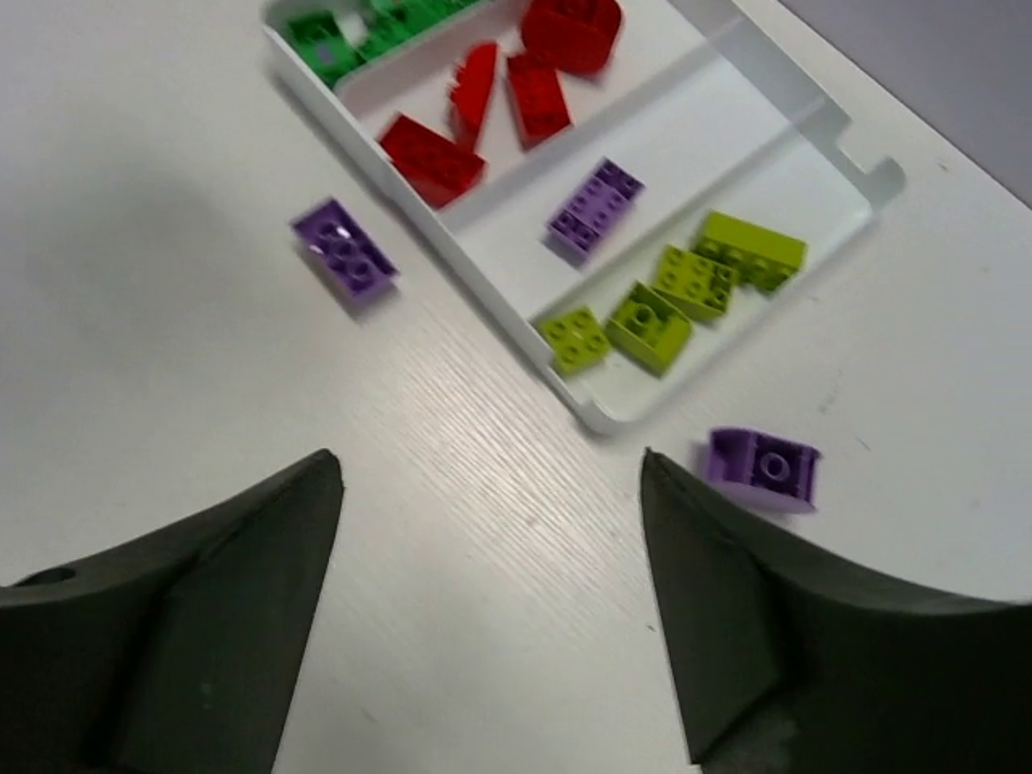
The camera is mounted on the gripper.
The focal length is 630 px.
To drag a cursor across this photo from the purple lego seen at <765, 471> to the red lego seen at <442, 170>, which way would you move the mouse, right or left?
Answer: left
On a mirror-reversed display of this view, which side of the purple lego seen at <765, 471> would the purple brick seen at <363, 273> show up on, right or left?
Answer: right
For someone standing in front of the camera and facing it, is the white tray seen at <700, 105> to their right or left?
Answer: left
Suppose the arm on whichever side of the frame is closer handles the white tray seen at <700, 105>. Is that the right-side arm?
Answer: yes
